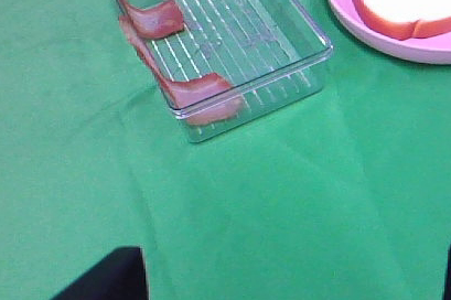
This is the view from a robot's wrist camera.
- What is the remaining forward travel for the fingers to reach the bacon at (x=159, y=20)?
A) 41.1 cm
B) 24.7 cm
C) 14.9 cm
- A
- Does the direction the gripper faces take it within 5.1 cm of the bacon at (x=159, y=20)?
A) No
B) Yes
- A
